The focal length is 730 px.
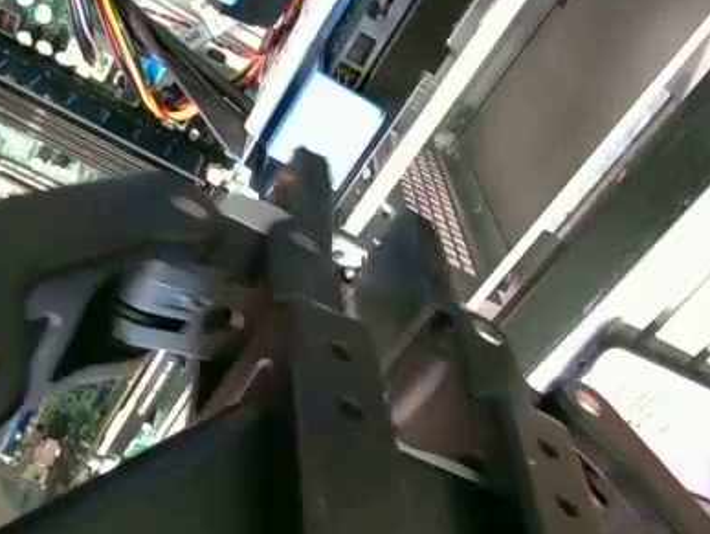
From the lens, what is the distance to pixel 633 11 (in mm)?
248

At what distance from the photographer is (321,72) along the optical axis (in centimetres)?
18.9

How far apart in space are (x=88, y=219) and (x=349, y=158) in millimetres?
109

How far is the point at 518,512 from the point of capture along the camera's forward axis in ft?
0.27

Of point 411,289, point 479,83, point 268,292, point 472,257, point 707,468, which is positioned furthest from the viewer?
point 707,468

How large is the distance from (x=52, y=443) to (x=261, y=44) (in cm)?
26.5

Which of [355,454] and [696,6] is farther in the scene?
[696,6]

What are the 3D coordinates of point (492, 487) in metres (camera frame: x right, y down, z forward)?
(0.017, 0.027, 0.090)

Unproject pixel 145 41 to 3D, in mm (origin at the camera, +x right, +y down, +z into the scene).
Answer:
(-77, -83, 262)

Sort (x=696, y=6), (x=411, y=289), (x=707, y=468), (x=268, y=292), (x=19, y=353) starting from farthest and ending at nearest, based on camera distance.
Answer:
(x=707, y=468) > (x=696, y=6) > (x=411, y=289) > (x=268, y=292) > (x=19, y=353)

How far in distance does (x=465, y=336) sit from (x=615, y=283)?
0.324 feet

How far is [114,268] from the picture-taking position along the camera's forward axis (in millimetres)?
92

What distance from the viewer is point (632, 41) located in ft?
0.79

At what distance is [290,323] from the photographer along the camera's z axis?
3.60 inches

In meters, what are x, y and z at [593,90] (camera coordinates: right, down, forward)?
(0.080, -0.060, 0.252)

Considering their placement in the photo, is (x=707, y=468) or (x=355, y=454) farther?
(x=707, y=468)

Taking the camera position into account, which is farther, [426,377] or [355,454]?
[426,377]

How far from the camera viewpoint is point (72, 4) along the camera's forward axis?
0.837 feet

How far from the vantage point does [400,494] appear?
0.07 m

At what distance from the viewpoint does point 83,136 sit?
12.72 inches

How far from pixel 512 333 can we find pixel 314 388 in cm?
13.5

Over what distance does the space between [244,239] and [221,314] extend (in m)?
0.01

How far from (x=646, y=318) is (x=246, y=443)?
38.7cm
